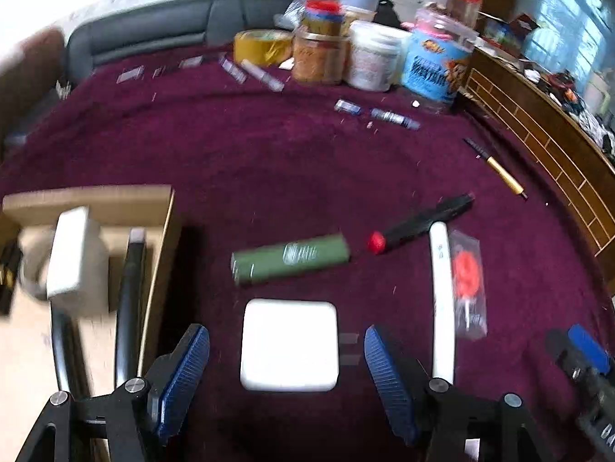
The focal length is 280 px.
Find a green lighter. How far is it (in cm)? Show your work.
Location: (289, 259)
Edges: (231, 270), (348, 246)
Size in pixels = √((348 − 231)² + (270 − 246)²) = 119 px
Real size ≈ 8.2 cm
Depth = focal length × real size / size in pixels = 280 × 8.2 / 119 = 19.3 cm
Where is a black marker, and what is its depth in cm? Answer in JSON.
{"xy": [420, 223], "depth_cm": 20.8}
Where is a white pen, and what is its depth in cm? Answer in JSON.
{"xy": [441, 295], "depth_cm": 17.4}
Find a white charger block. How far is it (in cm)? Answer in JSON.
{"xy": [287, 345], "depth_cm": 13.9}
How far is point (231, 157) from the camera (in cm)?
25.2
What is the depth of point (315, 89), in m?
0.350
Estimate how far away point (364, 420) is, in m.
0.139
